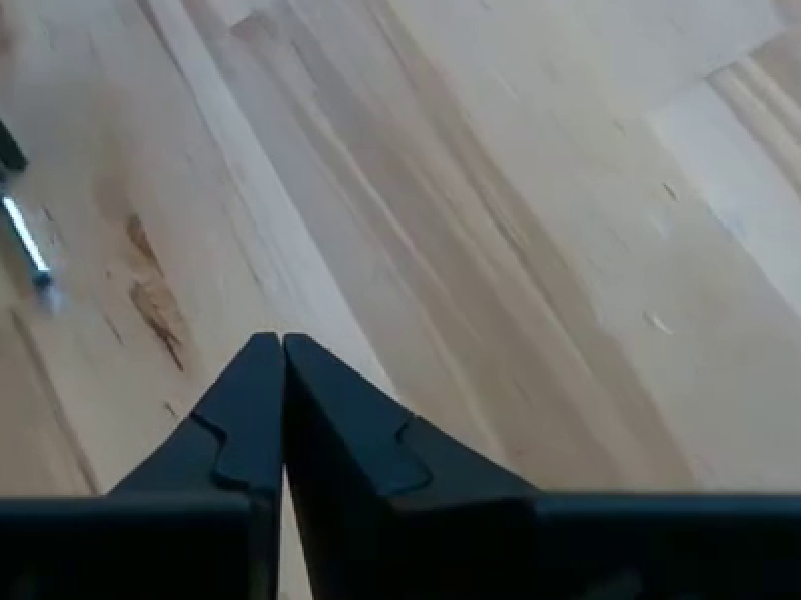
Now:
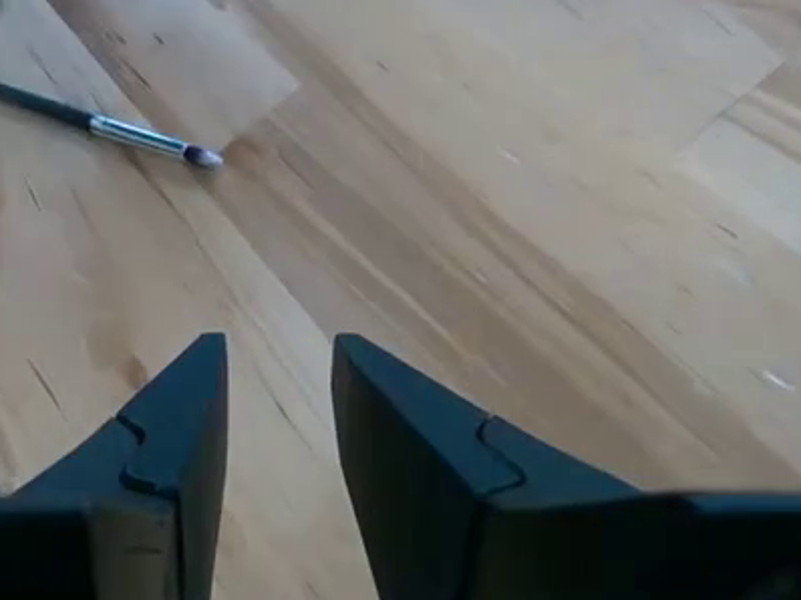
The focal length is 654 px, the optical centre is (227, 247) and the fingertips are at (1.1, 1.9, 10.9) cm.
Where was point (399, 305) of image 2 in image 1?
[370, 204]
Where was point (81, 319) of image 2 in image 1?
[89, 170]
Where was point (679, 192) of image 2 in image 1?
[642, 146]
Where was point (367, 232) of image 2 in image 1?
[356, 131]
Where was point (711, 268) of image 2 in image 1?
[642, 219]
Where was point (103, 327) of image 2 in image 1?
[109, 180]
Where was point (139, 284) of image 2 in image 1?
[144, 144]
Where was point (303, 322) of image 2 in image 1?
[285, 205]
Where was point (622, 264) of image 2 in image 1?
[569, 201]
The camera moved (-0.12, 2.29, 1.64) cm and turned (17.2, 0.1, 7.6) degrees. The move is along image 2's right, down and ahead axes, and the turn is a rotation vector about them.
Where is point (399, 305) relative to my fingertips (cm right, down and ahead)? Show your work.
Same point in image 1: (370, 204)
Lens distortion: small
With the camera's turn undone = (370, 204) rotated by (-17.2, -0.1, -7.6) degrees = (378, 383)
Parallax in y = 383 - 305 = 78 px
Pixels from centre = 383 - 247 = 136 px
Depth = (focal length × move down - pixels from centre × move ahead) / parallax = (654 × 2.29 - 136 × 1.64) / 78 = (1497.66 - 223.04) / 78 = 1274.62 / 78 = 16.3 cm
Right of the camera = (x - centre x) × depth / focal length = (399 - 227) × 16.3 / 654 = 4.3 cm
Down from the camera = (y - centre y) × depth / focal length = (305 - 247) × 16.3 / 654 = 1.4 cm
Offset = (right, down, depth) - fingertips = (4.3, 1.4, 16.3) - (1.1, 1.9, 10.9) = (3.2, -0.5, 5.4) cm
Would closing now pinch that exact spot? no
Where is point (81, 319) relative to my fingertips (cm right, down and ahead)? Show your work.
Same point in image 1: (89, 170)
Lens distortion: small
With the camera's turn undone = (89, 170) rotated by (-17.2, -0.1, -7.6) degrees = (90, 387)
Parallax in y = 387 - 319 = 68 px
Pixels from centre = 387 - 247 = 140 px
Depth = (focal length × move down - pixels from centre × move ahead) / parallax = (654 × 2.29 - 140 × 1.64) / 68 = (1497.66 - 229.6) / 68 = 1268.06 / 68 = 18.6 cm
Right of the camera = (x - centre x) × depth / focal length = (81 - 227) × 18.6 / 654 = -4.2 cm
Down from the camera = (y - centre y) × depth / focal length = (319 - 247) × 18.6 / 654 = 2.0 cm
Offset = (right, down, depth) - fingertips = (-4.2, 2.0, 18.6) - (1.1, 1.9, 10.9) = (-5.3, 0.1, 7.7) cm
Would closing now pinch that exact spot? no
